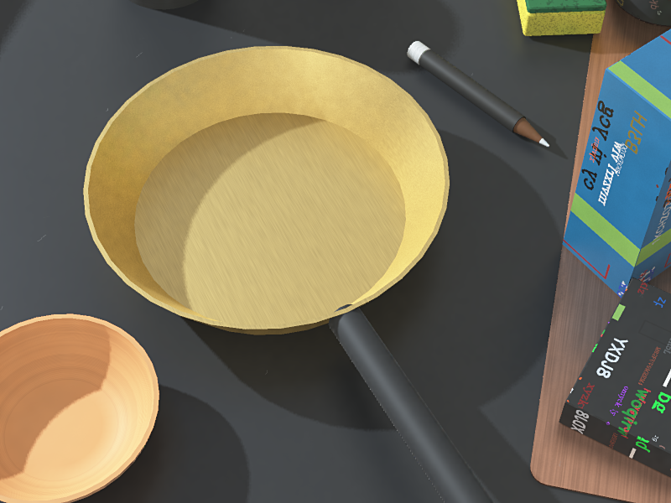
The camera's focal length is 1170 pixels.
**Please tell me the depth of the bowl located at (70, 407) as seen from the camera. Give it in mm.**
It's roughly 716 millimeters from the lens.

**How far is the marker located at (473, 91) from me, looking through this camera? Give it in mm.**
855 millimeters from the camera.

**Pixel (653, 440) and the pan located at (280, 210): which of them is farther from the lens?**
Looks like the pan located at (280, 210).

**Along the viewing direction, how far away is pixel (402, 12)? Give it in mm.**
I'd estimate 924 millimeters.

